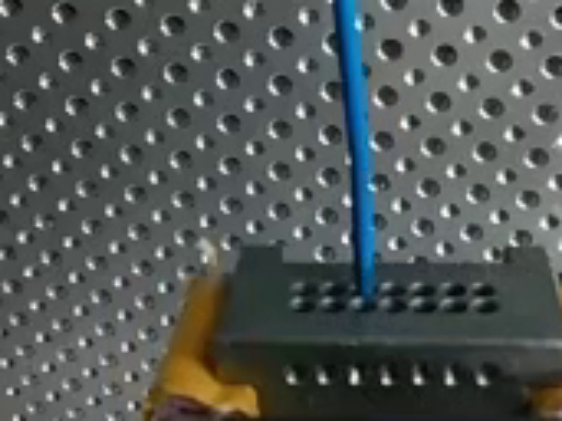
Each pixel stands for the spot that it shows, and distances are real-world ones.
pixel <73, 416> ↔ pixel <524, 143> distance:
27.4 centimeters
pixel <530, 166> z-depth:
37.6 centimeters
closest between pixel <73, 416> and pixel <524, 143>:
pixel <524, 143>
pixel <70, 419> depth (from camera):
51.5 centimeters
